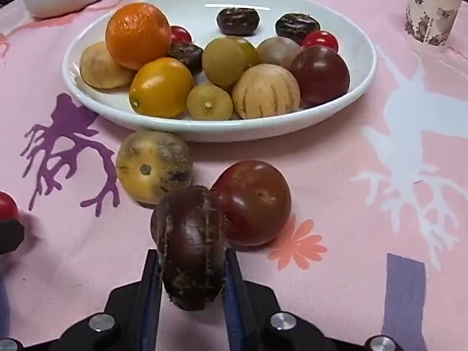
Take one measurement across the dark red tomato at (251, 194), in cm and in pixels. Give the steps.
Actual size: about 3.9 cm
Edge pixels: (240, 161), (267, 243)
Apparent size = sqrt((267 - 240)^2 + (243 - 161)^2) = 86 px
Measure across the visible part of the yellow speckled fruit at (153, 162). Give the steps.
Actual size: about 4.0 cm
Edge pixels: (120, 184), (185, 143)
Apparent size = sqrt((185 - 120)^2 + (184 - 143)^2) = 77 px
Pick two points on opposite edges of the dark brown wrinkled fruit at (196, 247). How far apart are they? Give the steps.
Actual size: about 2.4 cm
Edge pixels: (159, 256), (226, 240)
Apparent size = sqrt((226 - 159)^2 + (256 - 240)^2) = 69 px
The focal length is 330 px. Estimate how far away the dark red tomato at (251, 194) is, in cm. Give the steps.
Distance from the camera = focal length * actual size / apparent size = 330 * 3.9 / 86 = 15.0 cm
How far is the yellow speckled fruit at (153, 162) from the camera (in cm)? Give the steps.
Distance from the camera = focal length * actual size / apparent size = 330 * 4.0 / 77 = 17.1 cm
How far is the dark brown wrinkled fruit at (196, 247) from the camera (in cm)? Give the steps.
Distance from the camera = focal length * actual size / apparent size = 330 * 2.4 / 69 = 11.5 cm
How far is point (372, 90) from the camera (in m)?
0.23
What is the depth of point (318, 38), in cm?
24.1
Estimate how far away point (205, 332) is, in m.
0.13
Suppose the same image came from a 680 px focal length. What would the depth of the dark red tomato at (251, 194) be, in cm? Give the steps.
Distance from the camera = focal length * actual size / apparent size = 680 * 3.9 / 86 = 30.8 cm
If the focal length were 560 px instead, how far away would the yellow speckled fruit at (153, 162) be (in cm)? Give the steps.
Distance from the camera = focal length * actual size / apparent size = 560 * 4.0 / 77 = 29.1 cm
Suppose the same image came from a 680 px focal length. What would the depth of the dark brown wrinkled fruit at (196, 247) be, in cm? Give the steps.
Distance from the camera = focal length * actual size / apparent size = 680 * 2.4 / 69 = 23.7 cm
